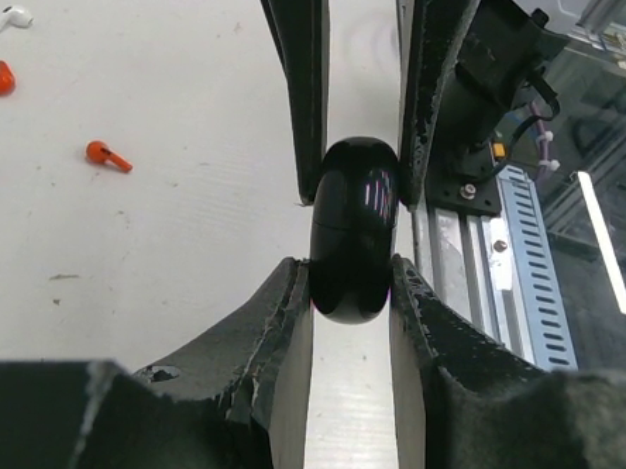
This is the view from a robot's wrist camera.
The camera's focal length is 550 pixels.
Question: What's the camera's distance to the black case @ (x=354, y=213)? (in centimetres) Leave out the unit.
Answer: 12.9

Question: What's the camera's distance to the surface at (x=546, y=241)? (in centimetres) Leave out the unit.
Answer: 47.9

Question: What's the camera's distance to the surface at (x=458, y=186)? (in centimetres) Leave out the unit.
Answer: 47.6

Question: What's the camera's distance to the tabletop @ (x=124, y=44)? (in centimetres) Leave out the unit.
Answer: 46.4

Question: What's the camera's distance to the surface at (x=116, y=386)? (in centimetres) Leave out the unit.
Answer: 3.7

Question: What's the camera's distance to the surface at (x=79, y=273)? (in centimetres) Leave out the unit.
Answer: 34.7

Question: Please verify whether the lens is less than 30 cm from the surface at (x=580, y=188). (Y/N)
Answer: N

